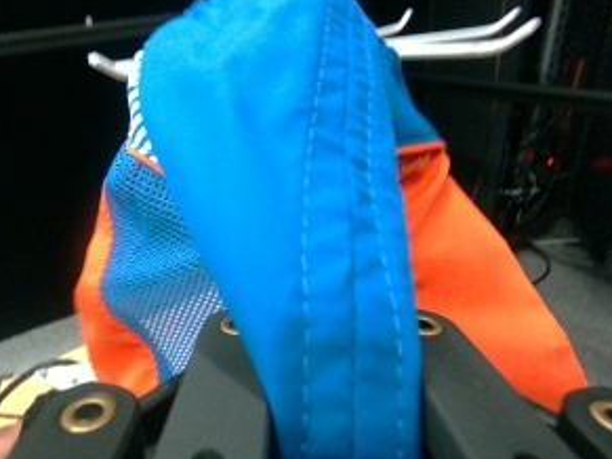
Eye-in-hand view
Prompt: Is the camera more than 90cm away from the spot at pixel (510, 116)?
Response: yes

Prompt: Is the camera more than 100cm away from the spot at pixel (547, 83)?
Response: yes

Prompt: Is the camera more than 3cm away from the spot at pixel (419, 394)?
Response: yes

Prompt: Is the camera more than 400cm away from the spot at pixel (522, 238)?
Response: no

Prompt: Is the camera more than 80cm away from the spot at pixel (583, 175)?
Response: yes

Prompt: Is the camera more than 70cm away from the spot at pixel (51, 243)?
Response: yes

